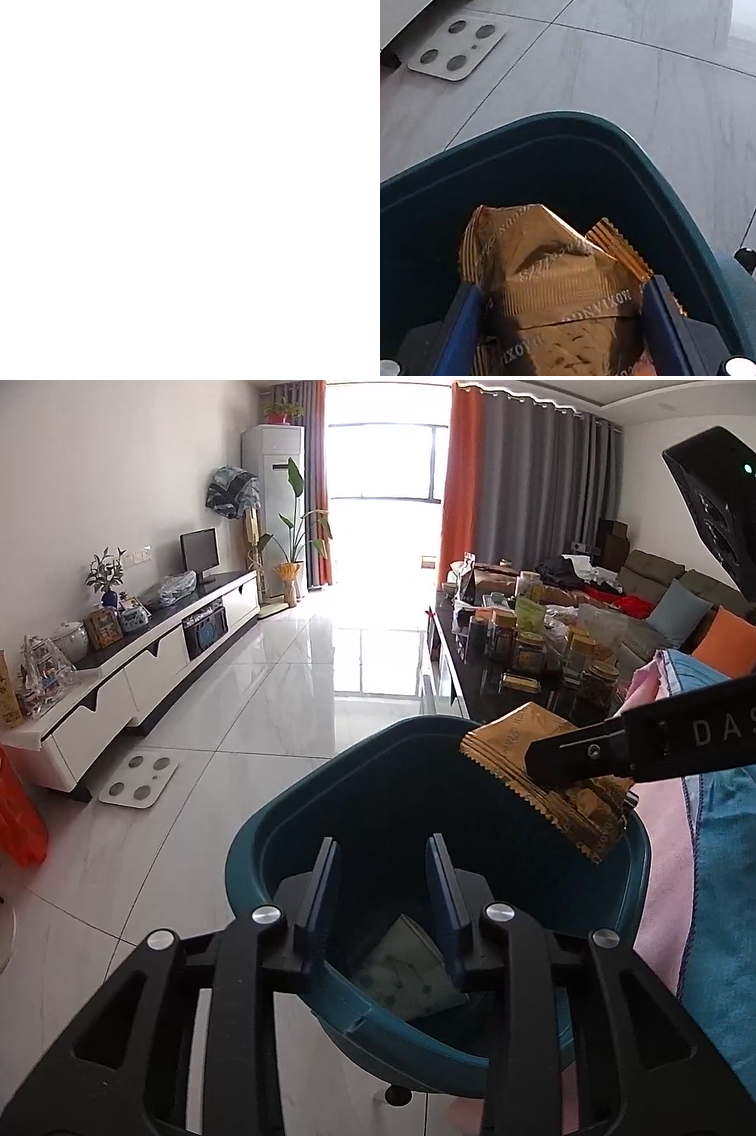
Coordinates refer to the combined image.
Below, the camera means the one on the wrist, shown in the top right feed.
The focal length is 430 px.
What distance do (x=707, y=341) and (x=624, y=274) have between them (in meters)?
0.038

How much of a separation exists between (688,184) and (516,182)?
776 mm

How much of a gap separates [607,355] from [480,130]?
3.646 feet

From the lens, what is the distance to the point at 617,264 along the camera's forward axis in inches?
5.00

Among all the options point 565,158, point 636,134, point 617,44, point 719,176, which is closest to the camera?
point 565,158

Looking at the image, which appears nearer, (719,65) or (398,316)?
(398,316)

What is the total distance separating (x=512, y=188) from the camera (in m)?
0.253

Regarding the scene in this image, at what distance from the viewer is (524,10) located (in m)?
1.439

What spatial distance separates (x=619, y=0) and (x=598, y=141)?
4.350ft

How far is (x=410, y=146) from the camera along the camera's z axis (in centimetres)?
119.7

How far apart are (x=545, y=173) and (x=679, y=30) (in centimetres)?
116.7

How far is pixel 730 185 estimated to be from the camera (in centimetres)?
93.9

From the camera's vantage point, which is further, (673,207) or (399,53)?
(399,53)

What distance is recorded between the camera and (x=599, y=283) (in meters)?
0.119

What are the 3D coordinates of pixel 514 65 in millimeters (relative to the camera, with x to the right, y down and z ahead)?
(-166, -385, 1286)

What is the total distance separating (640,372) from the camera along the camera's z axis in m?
0.110

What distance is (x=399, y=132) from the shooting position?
4.067 feet

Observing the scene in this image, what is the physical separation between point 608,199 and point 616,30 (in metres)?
1.173

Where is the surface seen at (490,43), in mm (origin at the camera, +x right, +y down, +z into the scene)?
(-260, -491, 1363)

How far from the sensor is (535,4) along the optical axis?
4.737 ft

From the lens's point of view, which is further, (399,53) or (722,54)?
(399,53)

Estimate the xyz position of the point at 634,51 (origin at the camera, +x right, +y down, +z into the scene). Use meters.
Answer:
(0.203, -0.412, 1.225)

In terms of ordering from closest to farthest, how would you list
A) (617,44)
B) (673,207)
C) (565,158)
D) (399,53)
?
(673,207) < (565,158) < (617,44) < (399,53)
